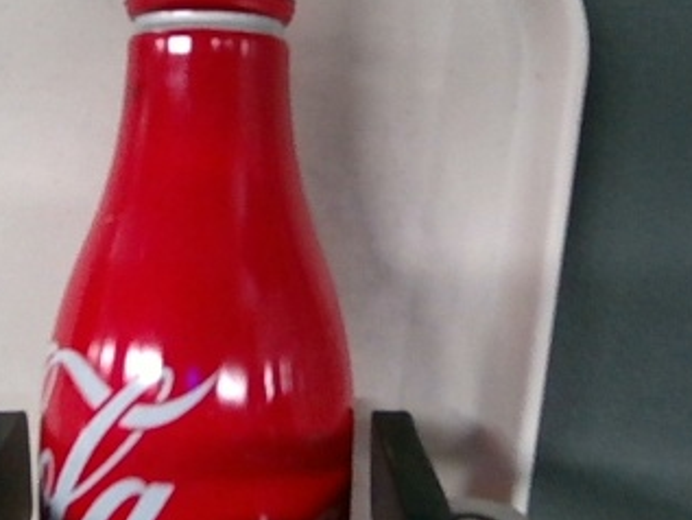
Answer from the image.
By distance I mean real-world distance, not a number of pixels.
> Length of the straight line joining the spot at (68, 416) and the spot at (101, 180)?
6.1 centimeters
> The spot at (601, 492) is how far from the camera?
18.0 centimeters
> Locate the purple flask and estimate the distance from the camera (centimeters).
I don't see a purple flask.
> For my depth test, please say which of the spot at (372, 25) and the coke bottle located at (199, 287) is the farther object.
the spot at (372, 25)
